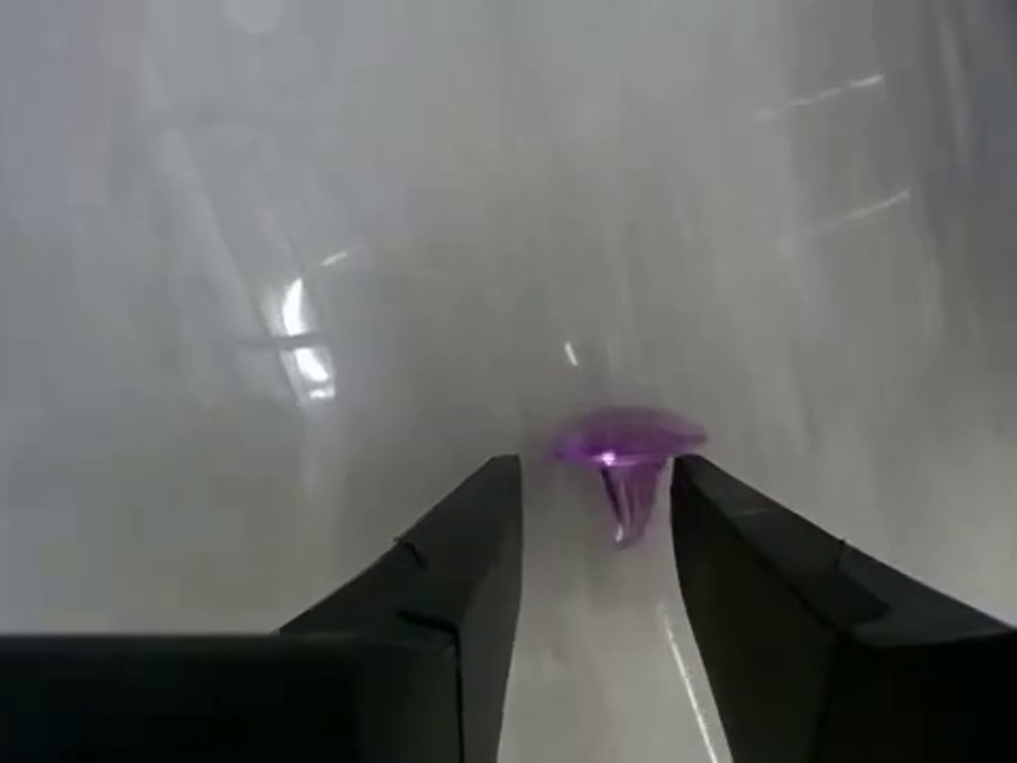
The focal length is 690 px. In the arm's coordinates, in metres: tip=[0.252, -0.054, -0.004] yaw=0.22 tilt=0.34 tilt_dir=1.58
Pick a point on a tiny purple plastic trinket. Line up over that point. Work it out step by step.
Tiny purple plastic trinket: at (619, 458)
Spot straight below the gripper: (613, 492)
Offset right in the picture ≈ 0.001 m
Offset up in the picture ≈ 0.006 m
Picture right, in the arm's axes = (cos(yaw), sin(yaw)) = (cos(0.22), sin(0.22)) = (0.976, 0.218)
Picture up, in the arm's axes = (-sin(yaw), cos(yaw)) = (-0.218, 0.976)
Move = offset right × picture right + offset up × picture up = 0.001 × (0.976, 0.218) + 0.006 × (-0.218, 0.976) = (0.000, 0.006) m
New position = tip + move = (0.252, -0.054) + (0.000, 0.006) = (0.252, -0.048) m
Distance to move = √(0.000² + 0.006²) = 0.006 m
Already lined up (within 0.02 m)? 0.006 < 0.02, so yes
